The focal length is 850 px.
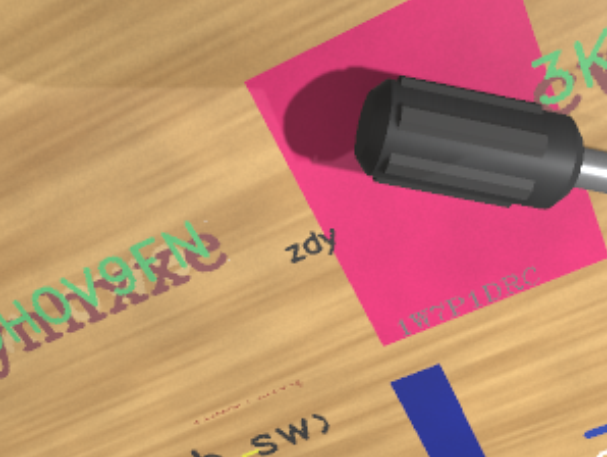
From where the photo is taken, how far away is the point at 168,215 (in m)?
0.205

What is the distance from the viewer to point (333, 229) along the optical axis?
209mm

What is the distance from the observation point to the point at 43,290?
214 mm

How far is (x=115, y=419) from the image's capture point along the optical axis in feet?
0.768

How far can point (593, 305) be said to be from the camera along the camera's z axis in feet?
0.729

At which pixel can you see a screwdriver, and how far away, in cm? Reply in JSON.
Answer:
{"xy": [540, 160], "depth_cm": 18.0}

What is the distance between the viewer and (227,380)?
22.9 centimetres

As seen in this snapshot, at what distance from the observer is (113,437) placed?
237 mm

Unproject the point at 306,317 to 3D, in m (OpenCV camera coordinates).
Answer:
(0.001, 0.023, 0.221)

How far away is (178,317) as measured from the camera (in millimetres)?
219

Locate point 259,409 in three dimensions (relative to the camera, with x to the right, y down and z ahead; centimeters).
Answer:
(-1.2, 5.0, 23.4)
